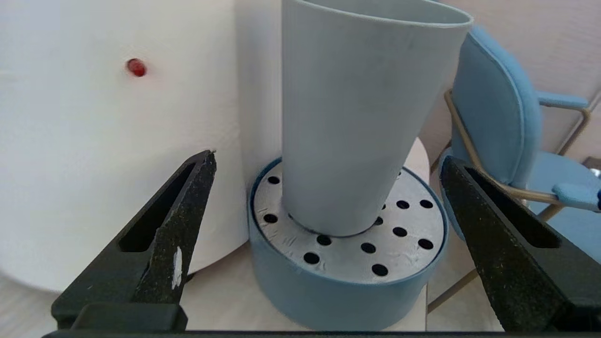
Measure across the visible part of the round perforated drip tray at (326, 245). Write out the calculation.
Actual span ≈ 10.6 cm
Endpoints: (250, 240), (441, 255)
Span in the image = √((441 - 250)² + (255 - 240)²) = 192 px
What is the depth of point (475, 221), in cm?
9.7
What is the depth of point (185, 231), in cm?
9.6
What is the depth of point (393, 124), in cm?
12.7
